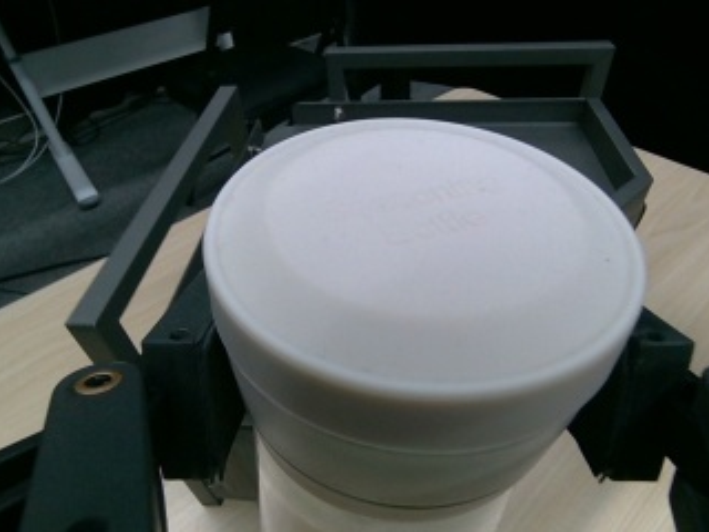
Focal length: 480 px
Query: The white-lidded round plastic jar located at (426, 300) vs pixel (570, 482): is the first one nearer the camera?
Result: yep
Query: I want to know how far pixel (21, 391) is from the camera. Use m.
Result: Somewhere near 0.346m.
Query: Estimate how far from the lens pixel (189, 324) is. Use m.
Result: Roughly 0.076m.
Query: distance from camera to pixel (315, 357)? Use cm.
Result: Pixel (315, 357) sits about 5.4cm away.
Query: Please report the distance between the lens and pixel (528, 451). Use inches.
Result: Pixel (528, 451) sits about 2.5in away.
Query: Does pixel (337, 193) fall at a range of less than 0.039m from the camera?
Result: nope
